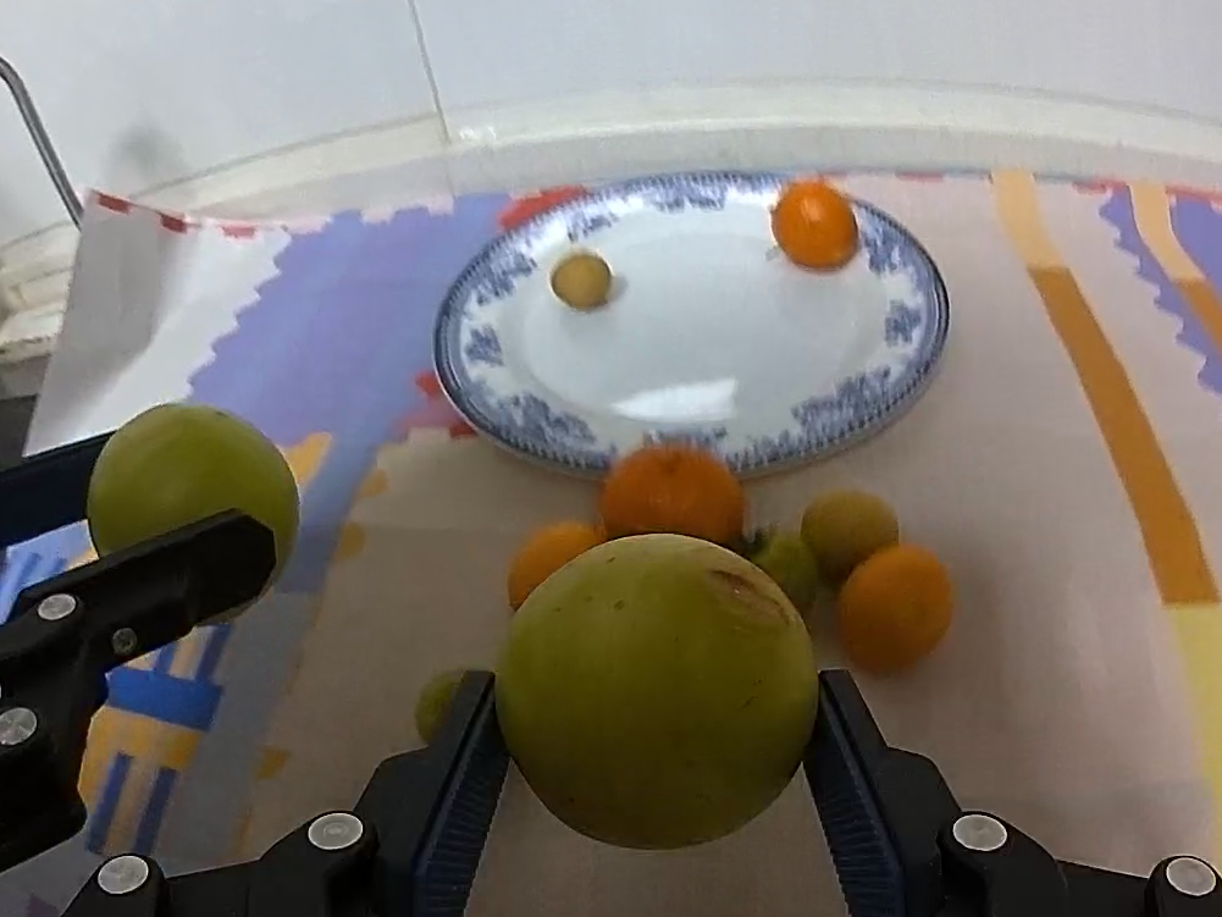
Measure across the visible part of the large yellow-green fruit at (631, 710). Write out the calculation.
Physical span ≈ 4.7 cm
Opposite edges: (528, 783), (789, 600)
Span in the image = sqrt((789 - 528)^2 + (783 - 600)^2) = 319 px
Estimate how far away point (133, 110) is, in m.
0.380
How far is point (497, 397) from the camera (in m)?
0.283
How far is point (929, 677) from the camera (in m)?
0.198
